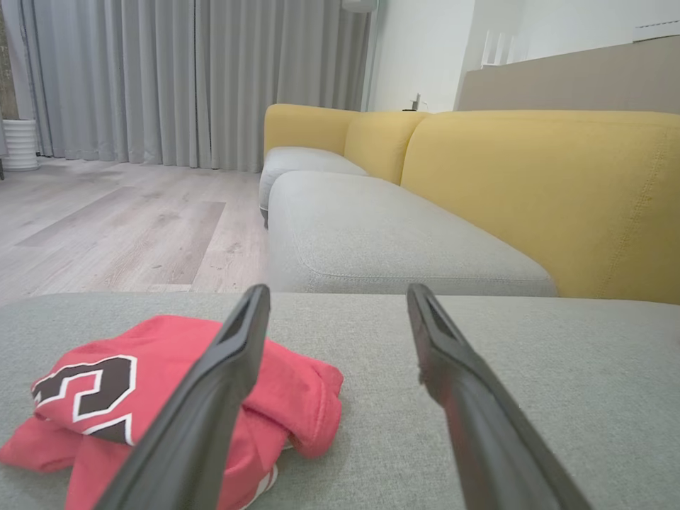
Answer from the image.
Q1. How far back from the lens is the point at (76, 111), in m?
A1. Close to 3.045 m.

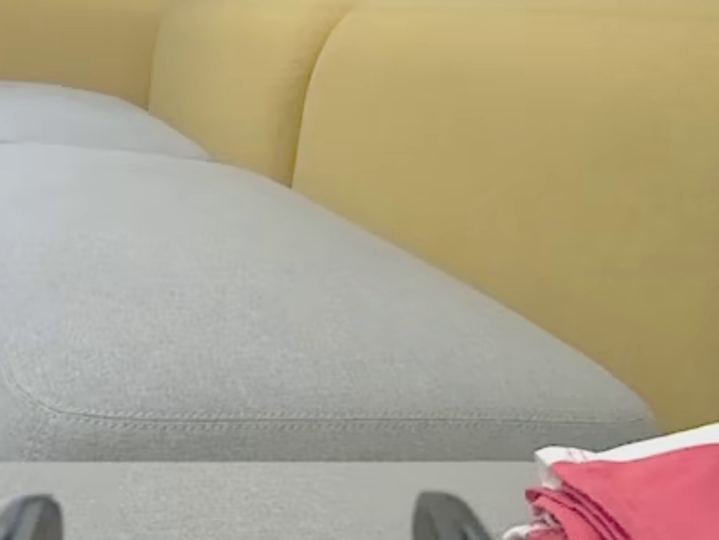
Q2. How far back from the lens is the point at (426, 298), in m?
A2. Close to 0.861 m.

